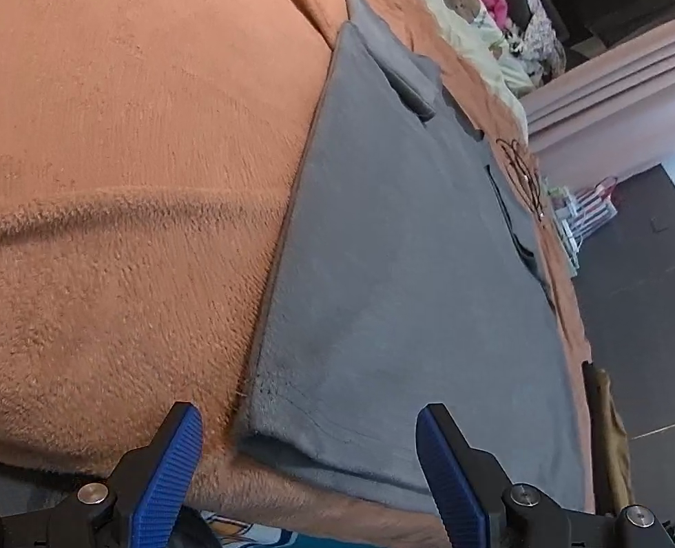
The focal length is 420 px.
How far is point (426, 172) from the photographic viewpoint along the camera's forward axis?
1.199 ft

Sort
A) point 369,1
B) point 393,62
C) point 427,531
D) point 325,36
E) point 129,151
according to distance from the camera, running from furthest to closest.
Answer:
point 369,1, point 393,62, point 325,36, point 427,531, point 129,151

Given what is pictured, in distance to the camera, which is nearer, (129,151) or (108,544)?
(108,544)

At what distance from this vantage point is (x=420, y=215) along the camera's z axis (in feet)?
1.007

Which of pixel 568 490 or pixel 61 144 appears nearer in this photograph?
pixel 61 144

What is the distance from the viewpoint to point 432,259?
0.295 m

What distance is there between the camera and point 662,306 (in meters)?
1.528

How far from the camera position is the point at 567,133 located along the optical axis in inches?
66.74

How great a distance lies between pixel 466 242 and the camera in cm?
37.7

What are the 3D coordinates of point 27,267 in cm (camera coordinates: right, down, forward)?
(-8.4, -0.3, 9.4)

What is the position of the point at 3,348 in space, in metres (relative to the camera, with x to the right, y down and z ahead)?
(-0.084, 0.018, 0.081)

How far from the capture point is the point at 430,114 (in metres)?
0.466

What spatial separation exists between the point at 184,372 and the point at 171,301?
23 mm

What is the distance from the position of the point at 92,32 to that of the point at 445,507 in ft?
0.696

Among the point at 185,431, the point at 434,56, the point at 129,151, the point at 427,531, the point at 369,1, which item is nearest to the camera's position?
the point at 185,431

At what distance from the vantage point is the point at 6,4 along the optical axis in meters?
0.106

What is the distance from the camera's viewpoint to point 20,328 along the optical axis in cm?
8.7

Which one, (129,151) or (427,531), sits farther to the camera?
(427,531)

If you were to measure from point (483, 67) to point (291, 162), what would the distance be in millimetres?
1135

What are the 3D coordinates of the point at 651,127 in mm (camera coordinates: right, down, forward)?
(1567, -739, 1585)

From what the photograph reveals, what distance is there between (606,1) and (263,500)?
8.317ft

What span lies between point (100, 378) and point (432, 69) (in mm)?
697

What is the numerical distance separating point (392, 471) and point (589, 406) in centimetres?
76.3
